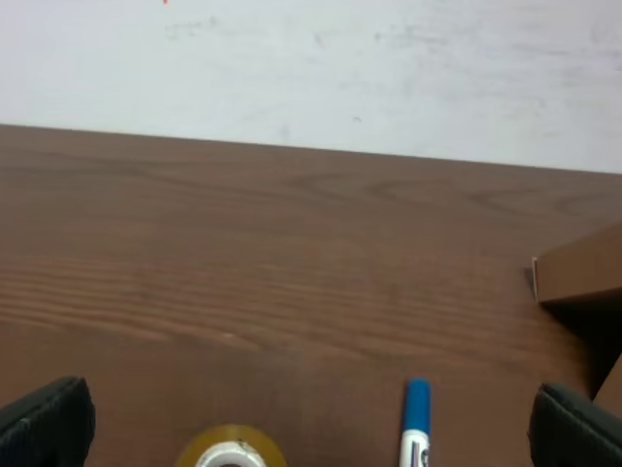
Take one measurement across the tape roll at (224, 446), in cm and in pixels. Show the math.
True span ≈ 5.4 cm
Opposite edges: (177, 461), (285, 461)
Apparent span = 285 − 177 = 108 px
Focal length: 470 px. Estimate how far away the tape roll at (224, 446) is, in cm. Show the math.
Distance from the camera = focal length × true span ÷ apparent span = 470 × 5.4 ÷ 108 = 23.5 cm
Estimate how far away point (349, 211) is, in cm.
47.8
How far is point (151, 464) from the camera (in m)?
0.25
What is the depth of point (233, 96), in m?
0.57
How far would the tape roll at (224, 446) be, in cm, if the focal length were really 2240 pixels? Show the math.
Distance from the camera = focal length × true span ÷ apparent span = 2240 × 5.4 ÷ 108 = 112.0 cm
